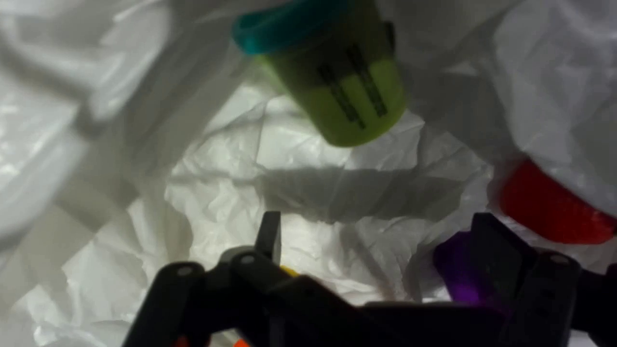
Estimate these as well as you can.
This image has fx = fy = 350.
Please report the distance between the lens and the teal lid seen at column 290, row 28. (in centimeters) 9.9 centimeters
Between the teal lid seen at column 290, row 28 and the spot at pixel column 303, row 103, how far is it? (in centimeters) 3.0 centimeters
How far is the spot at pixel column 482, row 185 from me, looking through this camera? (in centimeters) 17.9 centimeters
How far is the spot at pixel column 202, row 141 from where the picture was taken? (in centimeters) 16.8 centimeters
